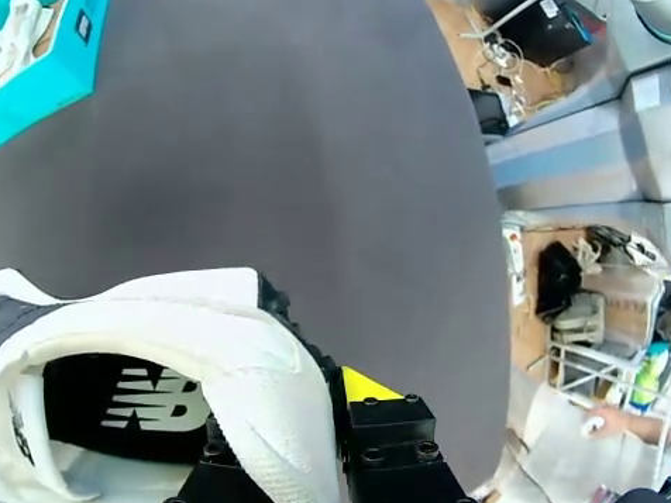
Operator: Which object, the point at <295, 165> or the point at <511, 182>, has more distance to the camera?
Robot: The point at <511, 182>.
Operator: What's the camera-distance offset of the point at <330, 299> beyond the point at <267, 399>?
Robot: 341 millimetres.
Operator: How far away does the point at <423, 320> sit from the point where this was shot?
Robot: 446 millimetres.
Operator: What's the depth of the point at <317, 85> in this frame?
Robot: 397 millimetres.
